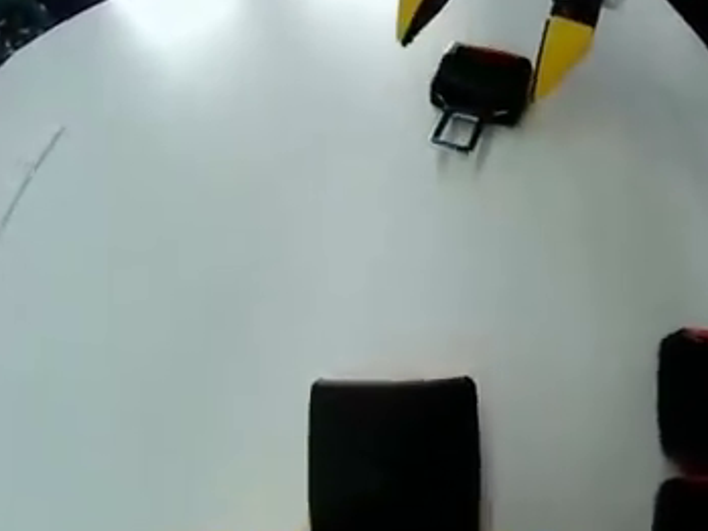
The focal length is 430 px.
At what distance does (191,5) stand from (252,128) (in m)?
0.296

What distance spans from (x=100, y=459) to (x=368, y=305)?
0.139 m

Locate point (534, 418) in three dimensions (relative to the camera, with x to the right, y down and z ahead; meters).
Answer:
(0.066, 0.054, 0.139)

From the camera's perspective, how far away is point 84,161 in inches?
10.50

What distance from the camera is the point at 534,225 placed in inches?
7.14

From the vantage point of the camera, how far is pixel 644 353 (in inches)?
5.68

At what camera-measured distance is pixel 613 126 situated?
212 millimetres

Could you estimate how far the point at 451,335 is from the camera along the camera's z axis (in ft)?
0.527

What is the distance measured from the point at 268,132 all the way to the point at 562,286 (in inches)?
6.92

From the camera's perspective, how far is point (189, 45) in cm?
32.9

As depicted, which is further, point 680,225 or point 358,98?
point 358,98

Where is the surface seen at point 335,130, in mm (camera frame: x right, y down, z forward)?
(-11, -75, 229)

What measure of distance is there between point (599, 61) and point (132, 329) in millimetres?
336

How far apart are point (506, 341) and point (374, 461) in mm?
76

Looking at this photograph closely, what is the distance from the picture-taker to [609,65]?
0.246 metres

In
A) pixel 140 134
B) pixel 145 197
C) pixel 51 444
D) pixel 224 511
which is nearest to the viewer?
pixel 224 511

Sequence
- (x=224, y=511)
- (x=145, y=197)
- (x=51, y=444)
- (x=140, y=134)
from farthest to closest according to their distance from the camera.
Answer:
(x=140, y=134)
(x=145, y=197)
(x=51, y=444)
(x=224, y=511)

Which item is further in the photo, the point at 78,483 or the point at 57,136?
the point at 57,136

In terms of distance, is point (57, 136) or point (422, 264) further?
point (57, 136)

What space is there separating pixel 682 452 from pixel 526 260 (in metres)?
0.101

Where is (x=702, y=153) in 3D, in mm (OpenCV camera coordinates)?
(212, -82, 197)

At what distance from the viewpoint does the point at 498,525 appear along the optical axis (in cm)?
12.2

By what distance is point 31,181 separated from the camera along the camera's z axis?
0.275 meters
